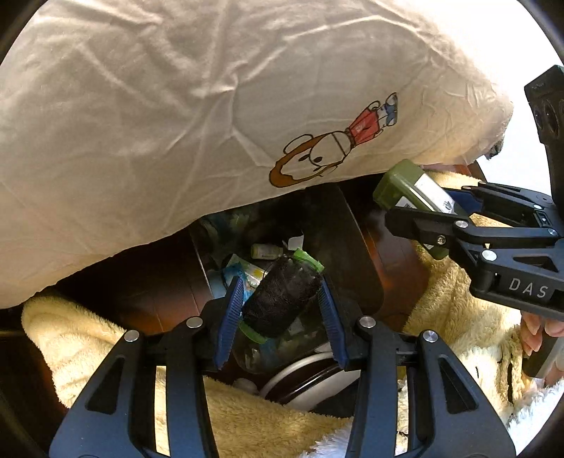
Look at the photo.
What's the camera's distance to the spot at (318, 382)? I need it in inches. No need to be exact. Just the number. 9
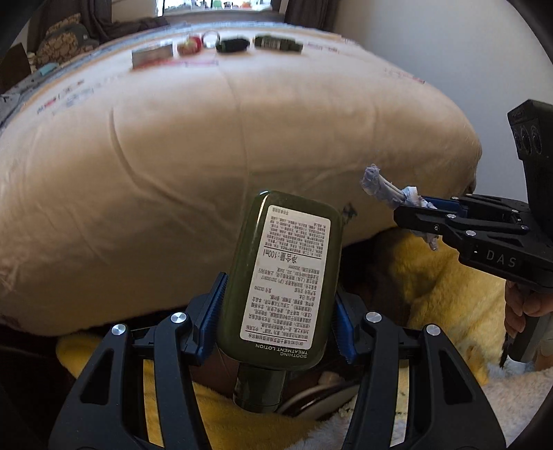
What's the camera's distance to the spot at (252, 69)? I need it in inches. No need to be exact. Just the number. 7
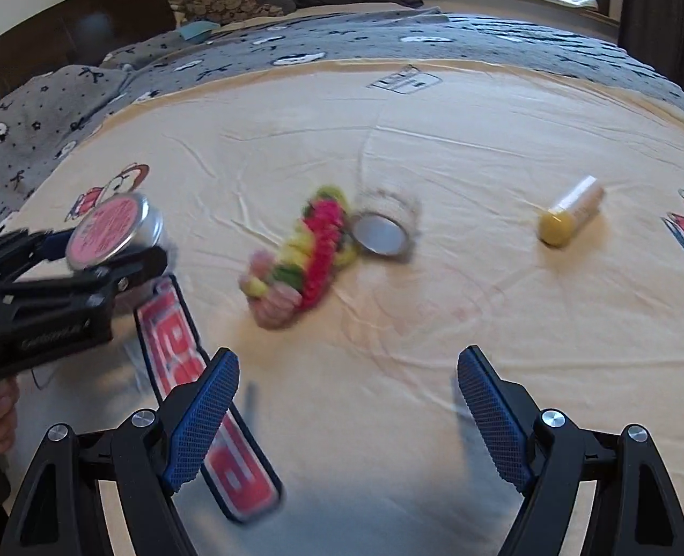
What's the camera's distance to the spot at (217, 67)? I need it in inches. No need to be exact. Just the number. 21
